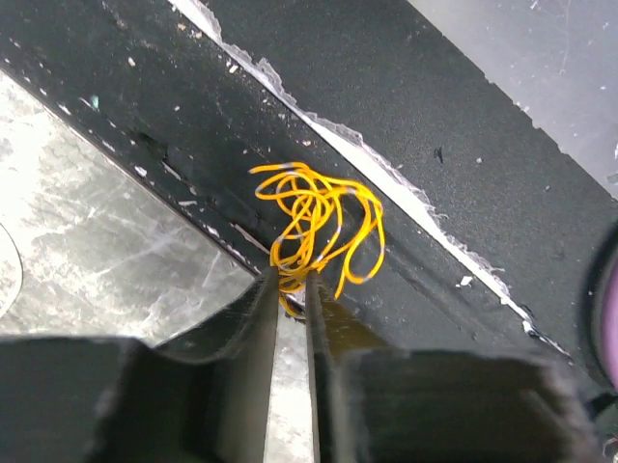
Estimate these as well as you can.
Is pixel [463, 86] more than 6.1 cm from where the picture was taken?

yep

What distance separates pixel [500, 105] from the camera? No need to be exact. Answer in a sentence.

Pixel [500, 105] sits about 14 cm away.

What's the length of the vector from pixel [264, 313] to pixel [315, 326]? No need to be exact. Answer in a sentence.

My estimate is 2 cm.

